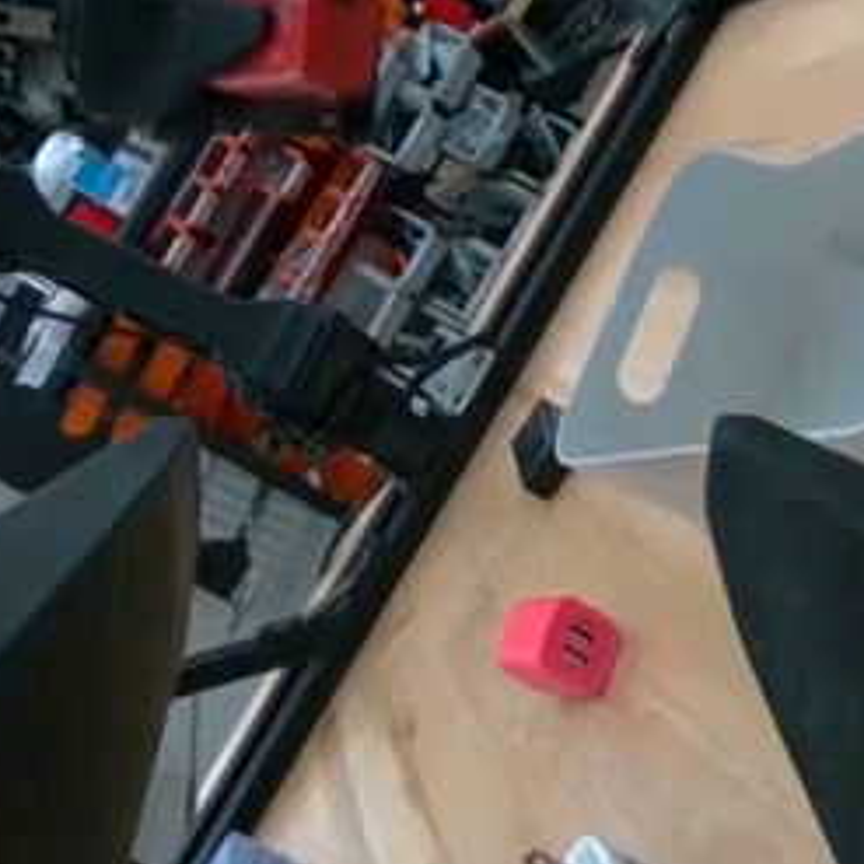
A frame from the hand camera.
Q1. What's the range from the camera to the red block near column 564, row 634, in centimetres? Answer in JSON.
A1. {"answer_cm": 45.6}

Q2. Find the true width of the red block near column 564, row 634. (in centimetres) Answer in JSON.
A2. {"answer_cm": 4.5}

